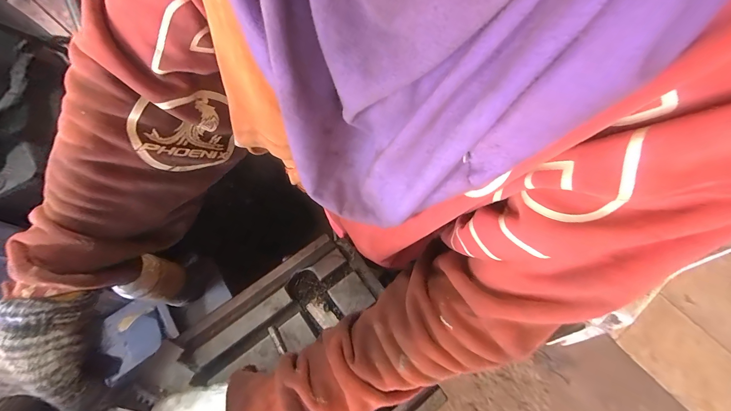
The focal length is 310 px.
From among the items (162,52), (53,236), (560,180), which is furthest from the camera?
(53,236)

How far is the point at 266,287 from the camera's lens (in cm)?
40.5

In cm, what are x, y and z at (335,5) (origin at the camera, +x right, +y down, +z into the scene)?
(-1.6, -10.3, 15.8)

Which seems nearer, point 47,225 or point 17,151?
point 47,225

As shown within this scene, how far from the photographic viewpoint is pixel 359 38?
165 millimetres

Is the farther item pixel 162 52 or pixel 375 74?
pixel 162 52

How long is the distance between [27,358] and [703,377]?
5.644 ft

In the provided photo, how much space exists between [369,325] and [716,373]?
59.28 inches

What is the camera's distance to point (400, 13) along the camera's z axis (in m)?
0.15

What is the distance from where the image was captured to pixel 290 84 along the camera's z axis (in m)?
0.20

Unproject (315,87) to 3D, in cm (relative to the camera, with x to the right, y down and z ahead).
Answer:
(-3.5, -8.1, 21.3)

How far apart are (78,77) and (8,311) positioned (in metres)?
0.21

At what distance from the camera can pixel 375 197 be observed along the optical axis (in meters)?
0.26

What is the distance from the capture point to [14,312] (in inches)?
10.60

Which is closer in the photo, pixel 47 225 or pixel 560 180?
pixel 560 180

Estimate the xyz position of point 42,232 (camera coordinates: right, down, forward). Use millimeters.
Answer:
(-283, 23, 270)

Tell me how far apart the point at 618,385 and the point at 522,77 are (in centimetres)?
144.0

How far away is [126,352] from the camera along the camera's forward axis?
1.755 ft

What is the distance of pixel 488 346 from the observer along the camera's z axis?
0.24 meters

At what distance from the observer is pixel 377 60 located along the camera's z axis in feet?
0.55

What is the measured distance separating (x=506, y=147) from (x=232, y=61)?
0.21m

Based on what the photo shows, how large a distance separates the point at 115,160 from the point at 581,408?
1453 mm

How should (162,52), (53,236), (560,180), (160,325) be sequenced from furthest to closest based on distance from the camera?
(160,325)
(53,236)
(162,52)
(560,180)
